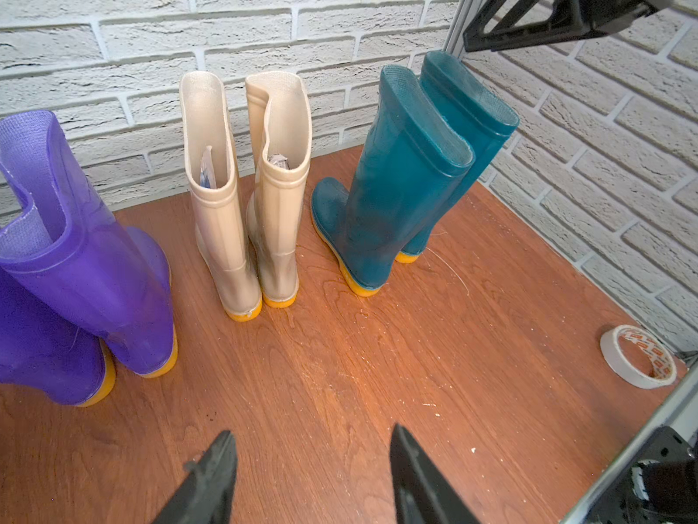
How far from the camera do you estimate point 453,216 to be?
66.1cm

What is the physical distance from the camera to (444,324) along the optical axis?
50.4 centimetres

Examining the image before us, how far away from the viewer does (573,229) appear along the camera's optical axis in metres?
0.682

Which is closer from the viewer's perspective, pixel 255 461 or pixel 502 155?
pixel 255 461

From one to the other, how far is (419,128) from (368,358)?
298mm

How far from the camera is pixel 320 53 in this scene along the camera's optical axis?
0.582m

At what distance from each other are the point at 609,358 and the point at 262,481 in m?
0.560

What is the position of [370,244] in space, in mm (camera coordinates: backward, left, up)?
(-425, -27, 22)

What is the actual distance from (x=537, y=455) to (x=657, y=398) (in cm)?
24.4

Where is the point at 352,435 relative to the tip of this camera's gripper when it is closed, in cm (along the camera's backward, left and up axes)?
(-28.5, -1.3, -15.8)

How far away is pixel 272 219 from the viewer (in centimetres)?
28.6

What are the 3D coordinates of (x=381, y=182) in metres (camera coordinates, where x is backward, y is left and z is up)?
(-0.355, -0.035, 0.086)

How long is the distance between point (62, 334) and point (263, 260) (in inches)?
8.87

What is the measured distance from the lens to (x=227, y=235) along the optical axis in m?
0.261

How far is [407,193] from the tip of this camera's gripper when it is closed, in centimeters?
27.7

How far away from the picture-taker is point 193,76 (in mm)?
287

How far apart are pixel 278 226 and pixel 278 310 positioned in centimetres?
20.1

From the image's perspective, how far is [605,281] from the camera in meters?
0.666

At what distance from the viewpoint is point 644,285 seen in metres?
0.618

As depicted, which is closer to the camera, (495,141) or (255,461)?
(495,141)

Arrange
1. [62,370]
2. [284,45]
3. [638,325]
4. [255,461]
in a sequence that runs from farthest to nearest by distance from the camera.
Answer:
1. [638,325]
2. [284,45]
3. [255,461]
4. [62,370]

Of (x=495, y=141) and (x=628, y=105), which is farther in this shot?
(x=628, y=105)

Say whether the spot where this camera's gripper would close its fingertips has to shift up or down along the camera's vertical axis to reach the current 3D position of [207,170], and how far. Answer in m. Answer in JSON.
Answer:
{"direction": "up", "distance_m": 0.143}

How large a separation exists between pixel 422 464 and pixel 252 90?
0.329 metres

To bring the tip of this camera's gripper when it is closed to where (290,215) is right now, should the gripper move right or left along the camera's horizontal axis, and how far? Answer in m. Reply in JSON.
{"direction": "left", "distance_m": 0.046}

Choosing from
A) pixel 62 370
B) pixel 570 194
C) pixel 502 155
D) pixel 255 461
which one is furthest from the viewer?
pixel 502 155

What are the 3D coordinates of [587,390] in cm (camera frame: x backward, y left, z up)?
(-49.1, -36.1, -18.4)
